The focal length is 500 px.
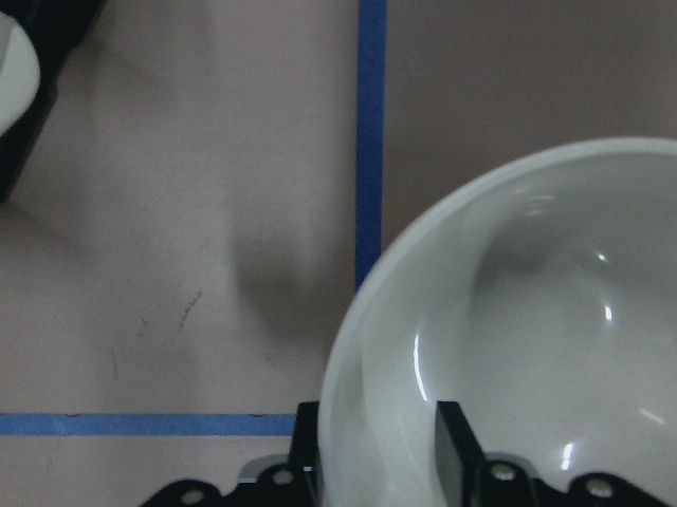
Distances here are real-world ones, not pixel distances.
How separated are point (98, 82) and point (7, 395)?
0.439 feet

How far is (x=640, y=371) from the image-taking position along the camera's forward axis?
0.18 metres

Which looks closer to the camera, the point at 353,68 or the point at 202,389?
the point at 353,68

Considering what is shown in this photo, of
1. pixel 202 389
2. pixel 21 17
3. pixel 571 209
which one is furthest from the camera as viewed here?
pixel 202 389

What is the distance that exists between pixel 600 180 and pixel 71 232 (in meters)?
0.19

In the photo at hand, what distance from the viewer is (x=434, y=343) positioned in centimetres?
18.7

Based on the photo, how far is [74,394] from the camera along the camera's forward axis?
20.5cm

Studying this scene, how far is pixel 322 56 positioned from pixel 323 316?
0.325 ft

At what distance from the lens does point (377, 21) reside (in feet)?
0.57

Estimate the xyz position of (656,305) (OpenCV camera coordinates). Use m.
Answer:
(0.113, 0.020, 0.180)

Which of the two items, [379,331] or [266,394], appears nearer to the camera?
[379,331]

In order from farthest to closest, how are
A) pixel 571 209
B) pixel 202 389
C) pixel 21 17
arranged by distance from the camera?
pixel 202 389
pixel 571 209
pixel 21 17

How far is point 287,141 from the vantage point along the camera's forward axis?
18.2 centimetres

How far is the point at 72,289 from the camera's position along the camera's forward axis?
19.3 cm

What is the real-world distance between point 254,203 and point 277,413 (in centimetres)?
9.1

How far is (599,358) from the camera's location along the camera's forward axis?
18.7cm

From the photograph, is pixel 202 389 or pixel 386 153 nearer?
pixel 386 153

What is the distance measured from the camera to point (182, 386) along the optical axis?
206 millimetres

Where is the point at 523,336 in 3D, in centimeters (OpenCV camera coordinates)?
(6.7, 3.2, 18.9)

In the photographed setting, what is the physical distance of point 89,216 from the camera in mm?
186

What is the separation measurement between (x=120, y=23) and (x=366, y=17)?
8.5 centimetres

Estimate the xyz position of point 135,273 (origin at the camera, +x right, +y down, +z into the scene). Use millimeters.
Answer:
(-82, 8, 193)

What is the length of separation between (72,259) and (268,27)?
11.4 cm
